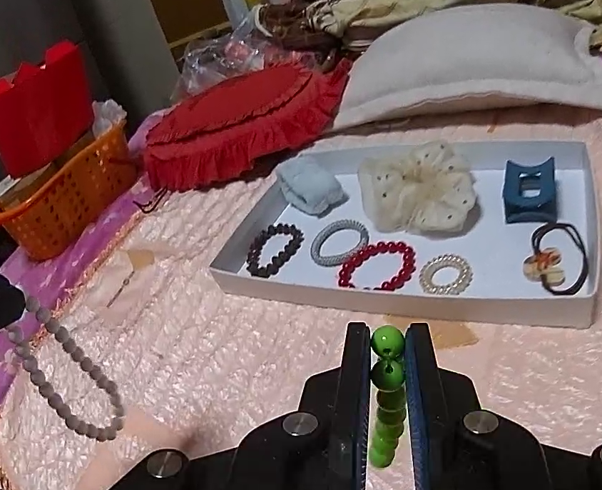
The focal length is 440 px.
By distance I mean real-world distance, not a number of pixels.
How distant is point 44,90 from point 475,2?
854 millimetres

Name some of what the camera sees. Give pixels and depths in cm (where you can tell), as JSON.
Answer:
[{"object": "white tray", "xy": [409, 301], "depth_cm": 31.5}, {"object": "green bead bracelet", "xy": [388, 381]}]

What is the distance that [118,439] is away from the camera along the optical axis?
1.091 ft

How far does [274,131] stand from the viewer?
1.914 feet

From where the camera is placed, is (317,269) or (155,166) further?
(155,166)

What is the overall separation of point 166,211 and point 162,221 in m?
0.021

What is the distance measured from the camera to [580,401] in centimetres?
21.7

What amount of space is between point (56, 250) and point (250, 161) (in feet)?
1.307

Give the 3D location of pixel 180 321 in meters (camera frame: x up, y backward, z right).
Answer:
(-0.076, -0.427, -0.122)

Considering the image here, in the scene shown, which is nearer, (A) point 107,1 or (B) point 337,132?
(B) point 337,132

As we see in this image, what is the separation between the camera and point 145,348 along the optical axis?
1.360 feet

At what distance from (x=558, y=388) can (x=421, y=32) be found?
20.28 inches

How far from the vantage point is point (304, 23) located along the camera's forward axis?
1.002 meters

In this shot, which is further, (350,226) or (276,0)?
(276,0)

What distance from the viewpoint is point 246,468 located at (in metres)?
0.065

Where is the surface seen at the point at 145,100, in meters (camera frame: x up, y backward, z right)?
(0.636, -1.839, -0.724)

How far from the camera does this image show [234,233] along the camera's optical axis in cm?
45.6

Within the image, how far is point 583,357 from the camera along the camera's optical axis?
0.239m
